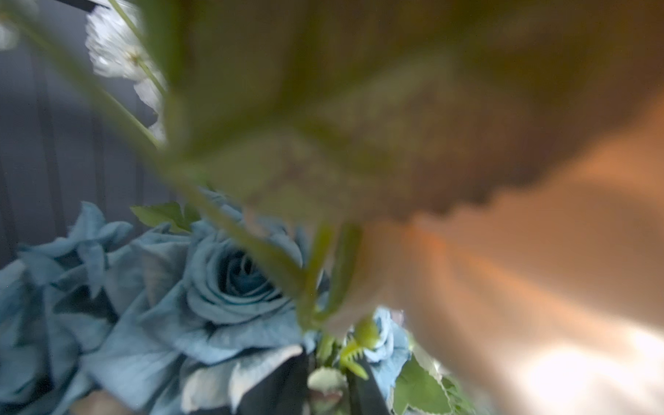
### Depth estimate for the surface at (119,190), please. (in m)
0.461m

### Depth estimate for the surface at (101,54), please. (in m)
0.182m

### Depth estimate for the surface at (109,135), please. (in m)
0.414m

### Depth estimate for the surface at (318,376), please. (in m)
0.075m

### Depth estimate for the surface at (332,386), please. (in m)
0.076m

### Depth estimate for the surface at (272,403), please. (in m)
0.080m

